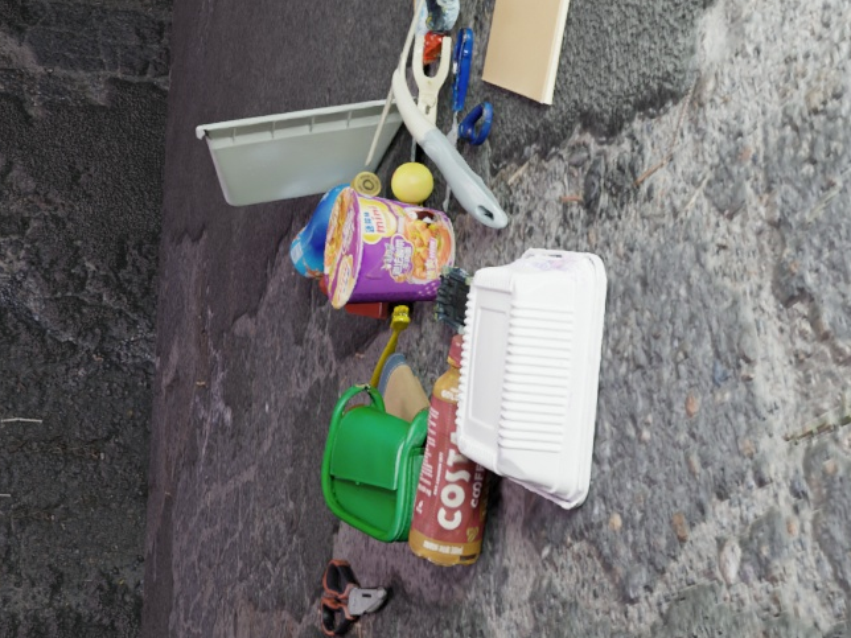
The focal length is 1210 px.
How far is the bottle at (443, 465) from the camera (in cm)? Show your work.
Endpoints: (462, 335), (427, 560)
True span ≈ 17.9 cm
Span in the image = √((462 − 427)² + (560 − 335)²) = 228 px
Distance = focal length × true span ÷ span in the image = 1210 × 17.9 ÷ 228 = 95.0 cm
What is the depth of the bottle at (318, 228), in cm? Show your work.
Endpoints: (370, 171), (299, 274)
True span ≈ 14.1 cm
Span in the image = √((370 − 299)² + (274 − 171)²) = 125 px
Distance = focal length × true span ÷ span in the image = 1210 × 14.1 ÷ 125 = 136.5 cm
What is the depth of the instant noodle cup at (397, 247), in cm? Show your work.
Endpoints: (325, 247), (456, 247)
True span ≈ 12.0 cm
Span in the image = 456 − 325 = 131 px
Distance = focal length × true span ÷ span in the image = 1210 × 12.0 ÷ 131 = 110.8 cm
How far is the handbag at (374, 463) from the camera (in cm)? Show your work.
Endpoints: (378, 392), (354, 528)
True span ≈ 11.8 cm
Span in the image = √((378 − 354)² + (528 − 392)²) = 138 px
Distance = focal length × true span ÷ span in the image = 1210 × 11.8 ÷ 138 = 103.5 cm
